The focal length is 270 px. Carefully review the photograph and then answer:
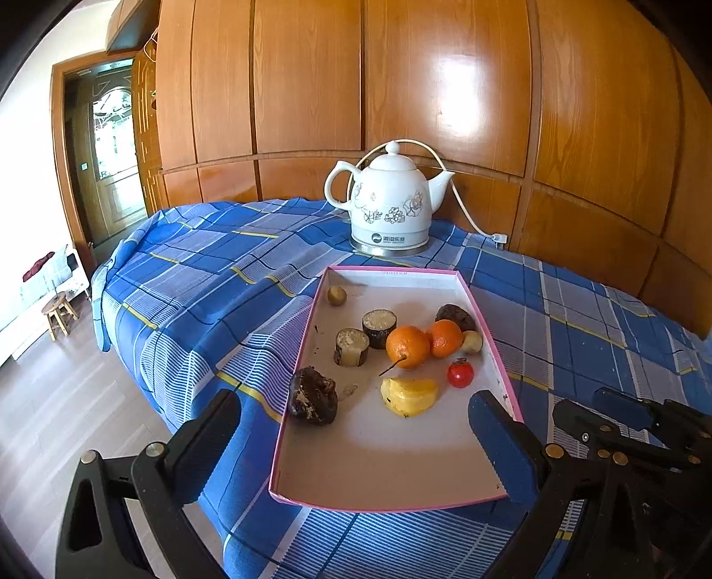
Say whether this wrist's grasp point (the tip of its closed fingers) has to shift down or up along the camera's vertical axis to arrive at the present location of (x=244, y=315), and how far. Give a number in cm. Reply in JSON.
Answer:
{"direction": "up", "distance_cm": 2.9}

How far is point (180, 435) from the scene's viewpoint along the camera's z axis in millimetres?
69

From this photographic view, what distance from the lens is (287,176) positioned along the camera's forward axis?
732 mm

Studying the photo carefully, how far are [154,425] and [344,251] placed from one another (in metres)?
0.910

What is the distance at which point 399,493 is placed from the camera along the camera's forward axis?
0.546 feet

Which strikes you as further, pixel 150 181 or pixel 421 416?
pixel 150 181

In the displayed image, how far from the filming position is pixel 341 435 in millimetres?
207

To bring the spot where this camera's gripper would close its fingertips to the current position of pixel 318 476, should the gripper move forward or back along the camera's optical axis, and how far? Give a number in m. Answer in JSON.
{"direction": "forward", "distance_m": 0.047}

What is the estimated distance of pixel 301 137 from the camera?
2.086 ft

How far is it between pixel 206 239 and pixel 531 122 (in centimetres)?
77.6

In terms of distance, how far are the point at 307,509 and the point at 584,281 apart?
2.047ft

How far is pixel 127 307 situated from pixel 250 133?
65.1 cm

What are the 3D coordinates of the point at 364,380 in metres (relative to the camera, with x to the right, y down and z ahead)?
(0.010, 0.066, 0.254)

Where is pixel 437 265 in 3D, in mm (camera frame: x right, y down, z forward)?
(140, -76, 442)

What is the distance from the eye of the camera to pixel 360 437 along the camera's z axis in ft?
0.676

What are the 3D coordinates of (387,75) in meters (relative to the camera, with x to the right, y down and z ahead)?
(0.075, -0.532, 0.447)

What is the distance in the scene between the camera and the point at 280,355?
0.875 ft

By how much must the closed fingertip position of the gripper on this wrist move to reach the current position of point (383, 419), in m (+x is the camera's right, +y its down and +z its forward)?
(0.025, 0.058, 0.089)

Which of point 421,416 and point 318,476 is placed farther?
point 421,416

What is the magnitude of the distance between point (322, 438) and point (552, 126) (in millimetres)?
651

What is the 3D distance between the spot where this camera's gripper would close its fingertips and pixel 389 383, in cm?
9.4

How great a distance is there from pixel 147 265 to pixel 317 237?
0.404 metres

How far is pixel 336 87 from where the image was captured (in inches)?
20.08

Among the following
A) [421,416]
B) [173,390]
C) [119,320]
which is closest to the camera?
[421,416]

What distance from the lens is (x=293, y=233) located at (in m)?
0.515

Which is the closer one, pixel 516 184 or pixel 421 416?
pixel 421 416

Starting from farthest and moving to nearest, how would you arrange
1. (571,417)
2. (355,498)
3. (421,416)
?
(421,416) → (355,498) → (571,417)
